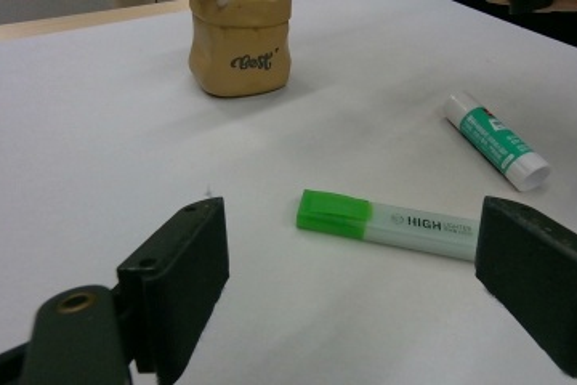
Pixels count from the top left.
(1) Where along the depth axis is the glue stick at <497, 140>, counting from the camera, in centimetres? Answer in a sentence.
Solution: Relative to the camera, the glue stick at <497, 140> sits at a depth of 25.0 cm.
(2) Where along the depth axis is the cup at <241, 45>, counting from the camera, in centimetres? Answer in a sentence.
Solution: Relative to the camera, the cup at <241, 45> sits at a depth of 25.7 cm.
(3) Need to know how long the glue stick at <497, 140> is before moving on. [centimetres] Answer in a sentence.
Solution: In the real world, the longest dimension of the glue stick at <497, 140> is about 9.8 cm.
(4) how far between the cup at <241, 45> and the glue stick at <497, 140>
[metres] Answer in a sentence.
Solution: The cup at <241, 45> and the glue stick at <497, 140> sit about 0.200 m from each other.
